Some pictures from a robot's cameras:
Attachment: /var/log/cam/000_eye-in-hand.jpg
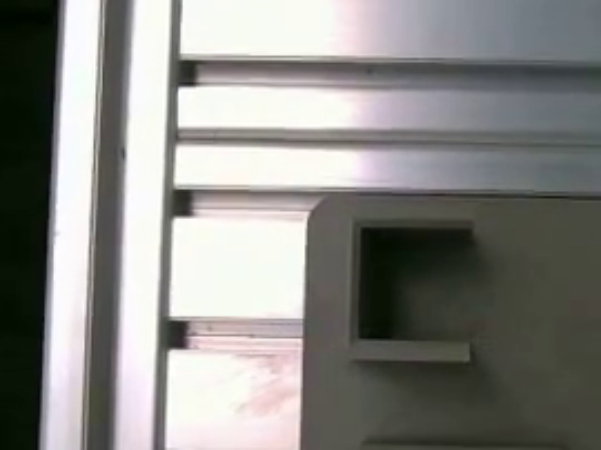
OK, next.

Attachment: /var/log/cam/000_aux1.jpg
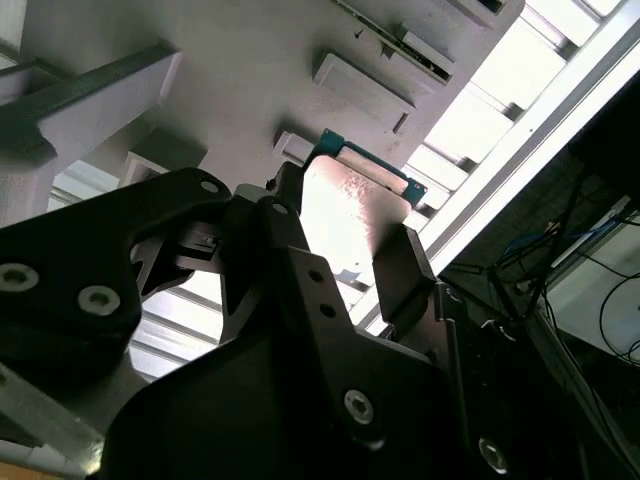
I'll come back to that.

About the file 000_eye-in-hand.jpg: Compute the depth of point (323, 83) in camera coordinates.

275 millimeters.

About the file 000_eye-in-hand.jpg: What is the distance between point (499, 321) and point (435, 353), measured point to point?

44 millimeters.

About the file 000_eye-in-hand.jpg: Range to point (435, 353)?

214 millimeters.

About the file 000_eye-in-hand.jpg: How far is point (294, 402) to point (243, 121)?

87 millimeters.

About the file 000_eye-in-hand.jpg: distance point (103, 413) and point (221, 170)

81 millimeters.

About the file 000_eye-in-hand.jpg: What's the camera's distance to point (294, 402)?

262 millimeters.

